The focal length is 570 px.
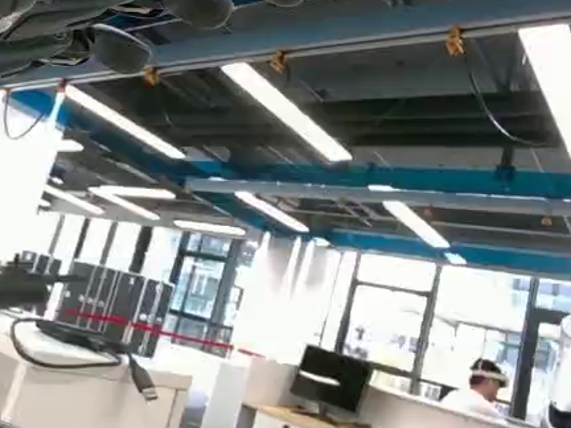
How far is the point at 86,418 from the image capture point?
500 millimetres

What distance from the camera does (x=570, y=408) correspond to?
162.5cm

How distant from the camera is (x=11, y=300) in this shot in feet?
2.125

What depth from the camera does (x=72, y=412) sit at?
19.23 inches

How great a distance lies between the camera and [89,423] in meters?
0.503

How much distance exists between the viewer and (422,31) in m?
2.519

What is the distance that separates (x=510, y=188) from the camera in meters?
4.146

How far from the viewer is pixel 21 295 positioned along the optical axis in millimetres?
662

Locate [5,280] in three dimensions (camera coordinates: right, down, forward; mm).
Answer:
(-336, 80, 654)

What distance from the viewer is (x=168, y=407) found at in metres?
0.576

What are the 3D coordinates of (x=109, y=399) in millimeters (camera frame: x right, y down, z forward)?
(-166, 174, 518)
